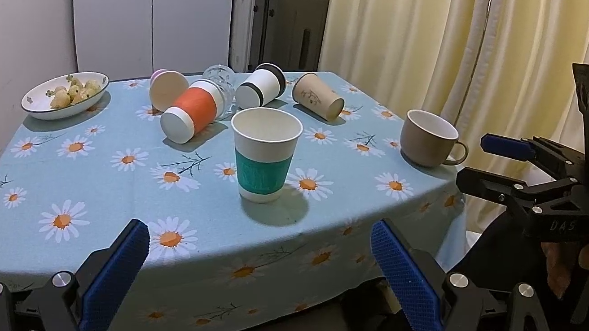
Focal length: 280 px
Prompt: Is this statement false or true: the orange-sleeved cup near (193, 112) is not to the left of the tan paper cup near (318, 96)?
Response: False.

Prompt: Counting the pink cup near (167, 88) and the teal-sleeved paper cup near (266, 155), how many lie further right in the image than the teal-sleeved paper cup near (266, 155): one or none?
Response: None.

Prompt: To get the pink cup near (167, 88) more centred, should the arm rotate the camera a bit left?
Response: Yes.

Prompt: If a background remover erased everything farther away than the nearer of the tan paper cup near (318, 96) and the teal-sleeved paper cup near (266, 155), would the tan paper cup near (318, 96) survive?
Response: No.

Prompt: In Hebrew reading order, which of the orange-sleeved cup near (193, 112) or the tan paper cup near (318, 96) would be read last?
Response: The orange-sleeved cup.

